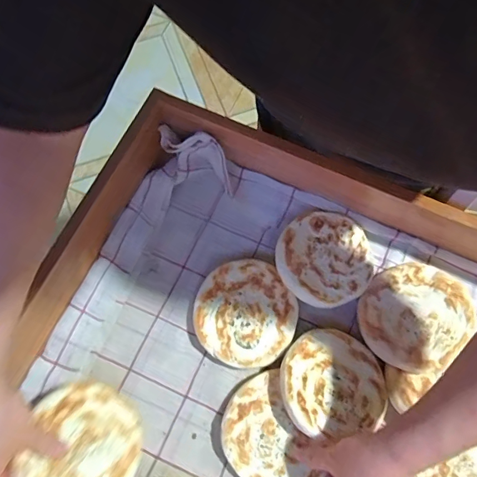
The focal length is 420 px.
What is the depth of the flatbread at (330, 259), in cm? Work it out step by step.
Edges: (274, 259), (372, 259)
Real span ≈ 12.0 cm
Apparent span = 372 − 274 = 98 px
Depth = focal length × real span ÷ apparent span = 420 × 12.0 ÷ 98 = 51.4 cm
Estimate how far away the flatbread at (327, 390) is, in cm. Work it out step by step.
Edges: (333, 328), (333, 439)
Real span ≈ 12.2 cm
Apparent span = 439 − 328 = 111 px
Depth = focal length × real span ÷ apparent span = 420 × 12.2 ÷ 111 = 46.2 cm
